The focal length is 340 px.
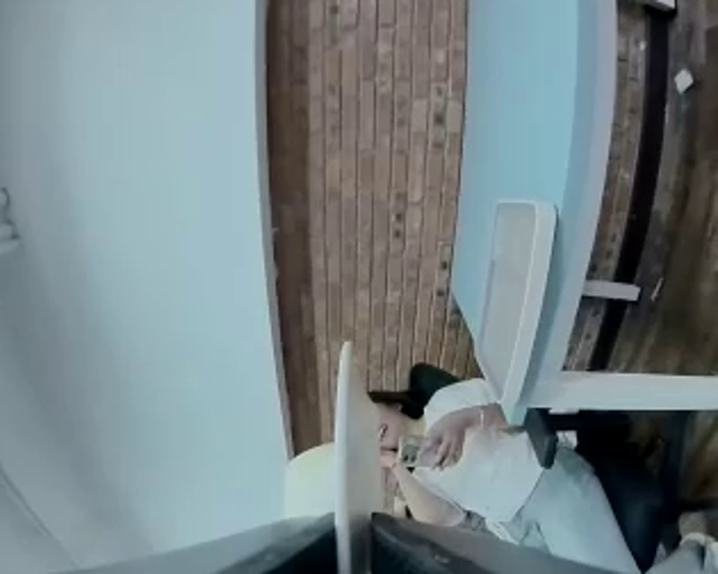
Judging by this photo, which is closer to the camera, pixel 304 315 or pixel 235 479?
pixel 304 315

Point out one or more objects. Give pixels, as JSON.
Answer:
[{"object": "plate", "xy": [345, 488]}]

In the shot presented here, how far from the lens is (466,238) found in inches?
41.26

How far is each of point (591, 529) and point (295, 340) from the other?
124.1 centimetres

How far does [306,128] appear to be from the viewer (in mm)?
1208

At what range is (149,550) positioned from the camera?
2.009 metres

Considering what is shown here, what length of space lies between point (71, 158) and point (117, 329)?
767mm

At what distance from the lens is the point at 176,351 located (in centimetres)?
138.9

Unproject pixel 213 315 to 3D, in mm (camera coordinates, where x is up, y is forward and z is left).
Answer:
(-103, 1318, 584)

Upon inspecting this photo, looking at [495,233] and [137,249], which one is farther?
[137,249]

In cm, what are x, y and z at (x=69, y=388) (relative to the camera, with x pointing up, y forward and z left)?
(-50.1, 153.3, 162.5)

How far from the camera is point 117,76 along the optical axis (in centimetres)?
107.6

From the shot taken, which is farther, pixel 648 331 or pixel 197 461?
pixel 197 461

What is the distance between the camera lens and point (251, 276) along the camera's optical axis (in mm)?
1250

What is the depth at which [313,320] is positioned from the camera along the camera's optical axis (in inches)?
55.98

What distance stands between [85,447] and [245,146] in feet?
6.733

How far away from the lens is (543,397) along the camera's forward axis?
20.93 inches

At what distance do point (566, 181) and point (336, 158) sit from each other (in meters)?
0.939
